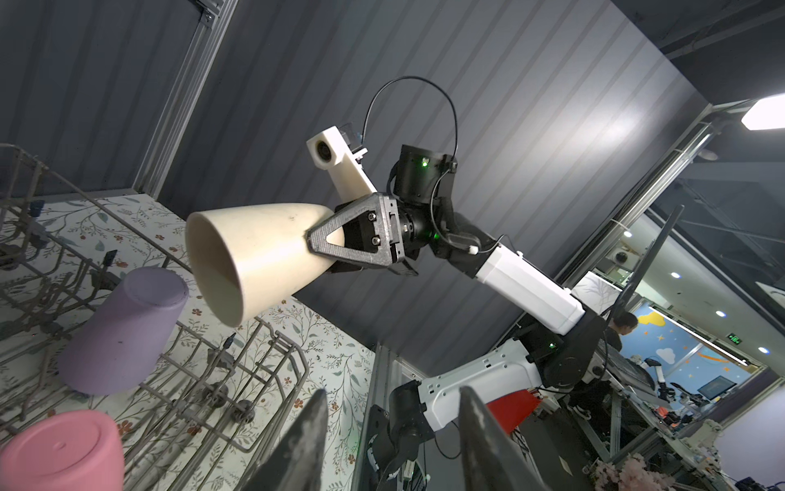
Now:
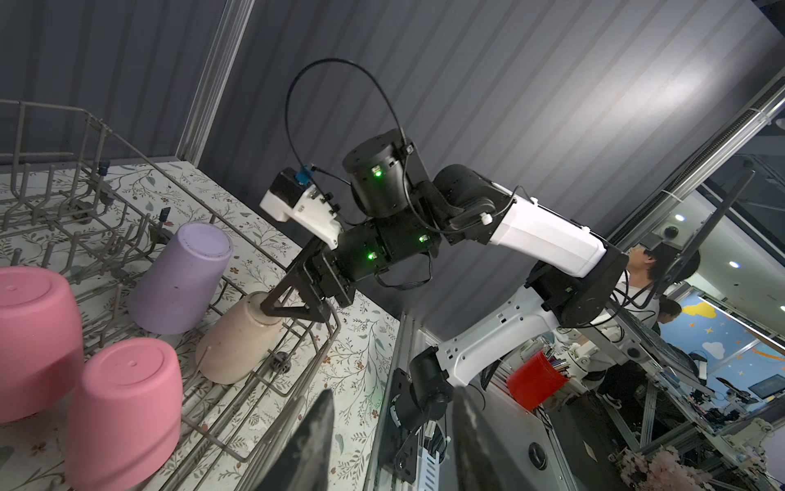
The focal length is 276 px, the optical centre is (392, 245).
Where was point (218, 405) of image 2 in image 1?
[172, 470]
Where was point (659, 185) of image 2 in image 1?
[608, 215]
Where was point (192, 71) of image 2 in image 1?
[154, 103]
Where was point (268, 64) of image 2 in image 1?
[237, 97]
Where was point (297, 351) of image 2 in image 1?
[266, 397]
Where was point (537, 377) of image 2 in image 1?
[512, 400]
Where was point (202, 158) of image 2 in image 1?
[163, 190]
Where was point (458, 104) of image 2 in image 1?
[426, 140]
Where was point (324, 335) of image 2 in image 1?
[295, 376]
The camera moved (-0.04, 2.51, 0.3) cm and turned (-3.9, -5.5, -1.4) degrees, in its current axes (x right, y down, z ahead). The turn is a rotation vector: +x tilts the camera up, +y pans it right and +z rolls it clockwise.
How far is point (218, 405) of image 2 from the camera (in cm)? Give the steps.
Match in image 1: (172, 470)
Lens distortion: small, but non-square pixels can throw off triangulation
Depth by eye ≈ 37.0 cm
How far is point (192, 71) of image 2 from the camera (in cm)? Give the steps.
Match in image 1: (154, 103)
Lens distortion: small, but non-square pixels can throw off triangulation
Depth by eye ≈ 64.3 cm
